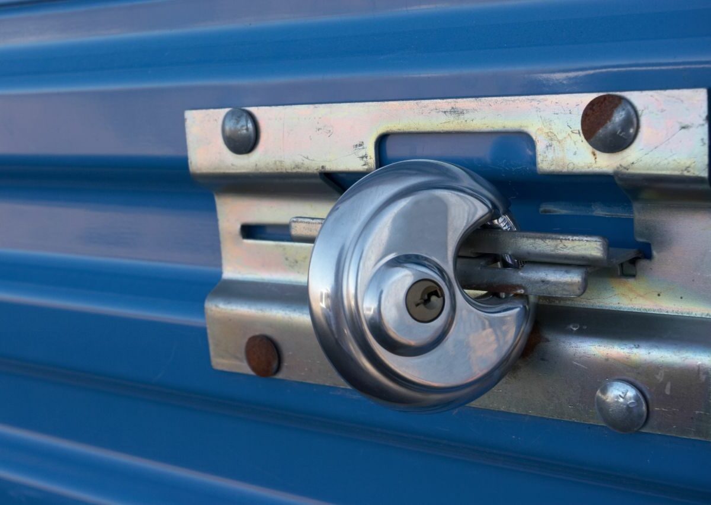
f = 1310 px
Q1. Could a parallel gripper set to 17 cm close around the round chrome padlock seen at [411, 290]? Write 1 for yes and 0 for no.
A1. 1

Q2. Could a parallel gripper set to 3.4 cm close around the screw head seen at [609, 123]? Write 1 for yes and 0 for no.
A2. 1

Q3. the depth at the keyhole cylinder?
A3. About 37.5 cm

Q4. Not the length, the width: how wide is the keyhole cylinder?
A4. About 1.2 cm

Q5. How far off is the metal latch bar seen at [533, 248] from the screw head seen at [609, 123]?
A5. About 4.2 cm

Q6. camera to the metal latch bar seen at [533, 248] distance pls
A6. About 38.0 cm

